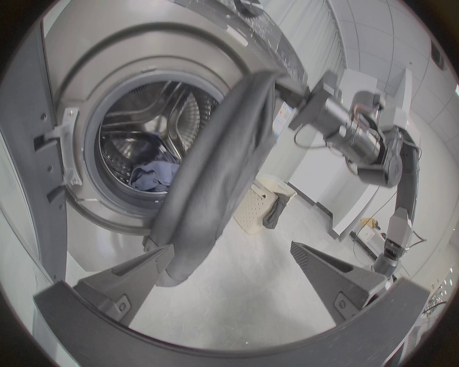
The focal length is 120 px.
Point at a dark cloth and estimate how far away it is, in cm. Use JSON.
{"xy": [276, 210], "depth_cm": 62.6}
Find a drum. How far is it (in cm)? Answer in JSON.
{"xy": [158, 175], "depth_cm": 31.5}
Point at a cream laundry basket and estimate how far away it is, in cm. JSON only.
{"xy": [256, 202], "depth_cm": 73.0}
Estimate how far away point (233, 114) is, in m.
0.137
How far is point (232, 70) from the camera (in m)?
0.179
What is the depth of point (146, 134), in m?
0.395
